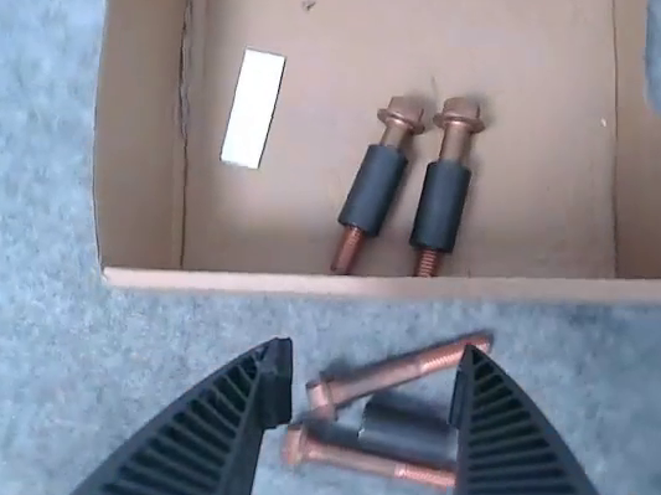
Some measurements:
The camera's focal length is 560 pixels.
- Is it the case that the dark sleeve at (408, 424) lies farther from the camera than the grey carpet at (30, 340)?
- no
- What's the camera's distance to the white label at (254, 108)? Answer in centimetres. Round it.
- 24cm from the camera.
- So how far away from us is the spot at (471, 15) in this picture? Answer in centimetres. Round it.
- Maybe 24cm.
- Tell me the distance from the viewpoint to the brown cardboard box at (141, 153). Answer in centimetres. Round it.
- I'd estimate 21cm.
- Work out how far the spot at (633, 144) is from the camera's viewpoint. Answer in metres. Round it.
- Close to 0.22m.
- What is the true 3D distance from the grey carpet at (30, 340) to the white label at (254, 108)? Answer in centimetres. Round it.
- About 14cm, straight-line.
